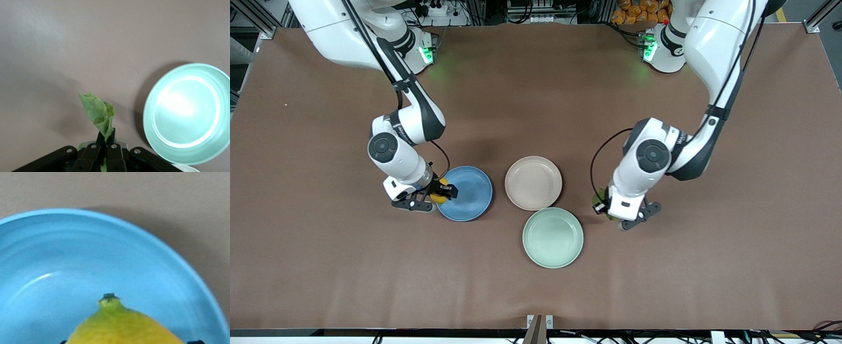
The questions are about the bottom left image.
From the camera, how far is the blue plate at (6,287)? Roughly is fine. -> 23 cm
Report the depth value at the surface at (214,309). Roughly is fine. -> 18 cm
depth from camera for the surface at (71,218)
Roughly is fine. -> 20 cm
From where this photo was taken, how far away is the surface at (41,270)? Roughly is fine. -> 22 cm
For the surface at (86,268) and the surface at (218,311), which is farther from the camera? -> The surface at (86,268)
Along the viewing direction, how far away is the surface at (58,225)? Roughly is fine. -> 20 cm
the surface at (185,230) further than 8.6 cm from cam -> Yes
